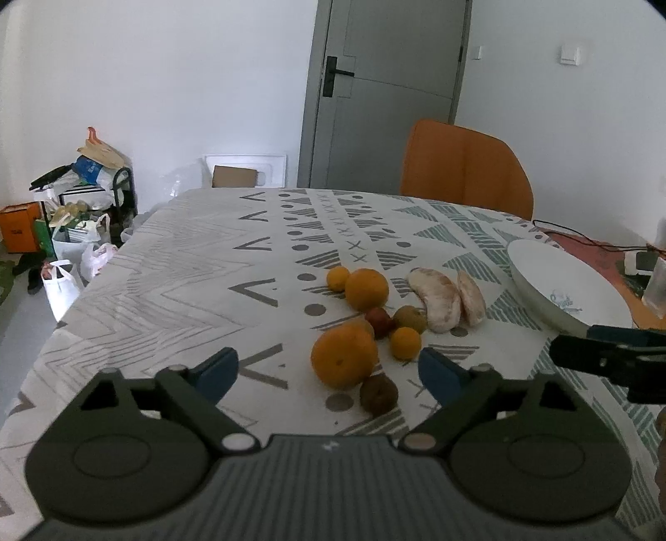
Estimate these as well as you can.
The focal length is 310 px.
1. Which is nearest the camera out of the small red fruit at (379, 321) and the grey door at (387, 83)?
The small red fruit.
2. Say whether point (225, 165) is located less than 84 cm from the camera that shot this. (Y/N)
N.
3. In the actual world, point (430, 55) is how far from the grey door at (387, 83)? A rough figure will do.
33 cm.
